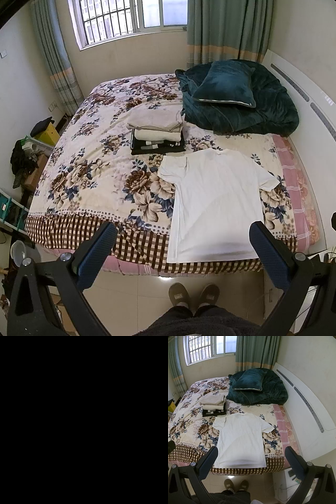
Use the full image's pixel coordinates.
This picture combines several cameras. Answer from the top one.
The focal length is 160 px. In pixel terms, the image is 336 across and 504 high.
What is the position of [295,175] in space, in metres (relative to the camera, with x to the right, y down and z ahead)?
(0.767, 0.037, 0.752)

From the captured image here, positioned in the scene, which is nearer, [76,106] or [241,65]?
[241,65]

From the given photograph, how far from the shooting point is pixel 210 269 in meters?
0.55

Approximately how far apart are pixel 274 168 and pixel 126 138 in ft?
3.03

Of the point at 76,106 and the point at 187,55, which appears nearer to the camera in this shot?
the point at 187,55

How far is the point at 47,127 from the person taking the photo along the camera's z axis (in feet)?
4.74

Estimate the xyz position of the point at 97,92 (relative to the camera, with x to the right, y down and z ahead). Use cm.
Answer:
(-76.5, -79.7, 146.8)

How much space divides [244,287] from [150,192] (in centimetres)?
93.8

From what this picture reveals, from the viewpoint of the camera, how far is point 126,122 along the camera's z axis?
1.09m

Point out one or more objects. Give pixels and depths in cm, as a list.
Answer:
- floral bedspread (94, 170): 86.8 cm
- white T-shirt (215, 204): 69.6 cm

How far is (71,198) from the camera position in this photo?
76.7 centimetres

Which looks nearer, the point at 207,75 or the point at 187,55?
the point at 207,75

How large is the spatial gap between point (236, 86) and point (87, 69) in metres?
1.87

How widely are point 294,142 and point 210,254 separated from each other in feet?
3.19

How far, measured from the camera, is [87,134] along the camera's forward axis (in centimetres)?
107.6

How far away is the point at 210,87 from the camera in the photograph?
0.91 meters

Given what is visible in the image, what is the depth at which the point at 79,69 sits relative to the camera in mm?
1628

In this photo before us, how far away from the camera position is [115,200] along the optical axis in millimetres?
748
